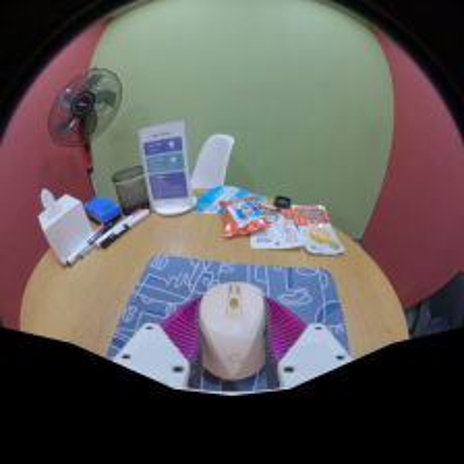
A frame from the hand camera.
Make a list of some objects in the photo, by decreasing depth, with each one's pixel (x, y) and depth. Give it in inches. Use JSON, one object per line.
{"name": "white chair", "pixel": [210, 168], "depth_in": 31.6}
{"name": "blue plastic packet", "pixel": [208, 201], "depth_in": 17.3}
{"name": "black mesh pen holder", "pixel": [129, 183], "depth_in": 13.7}
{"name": "orange snack packet", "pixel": [241, 216], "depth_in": 13.7}
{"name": "blue whiteboard eraser", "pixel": [102, 210], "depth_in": 13.4}
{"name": "white sign stand", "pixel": [164, 160], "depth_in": 13.2}
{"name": "marker pen", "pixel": [104, 228], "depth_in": 12.9}
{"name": "marker pen", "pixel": [106, 239], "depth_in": 11.9}
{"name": "blue patterned mat", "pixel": [166, 284], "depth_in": 9.6}

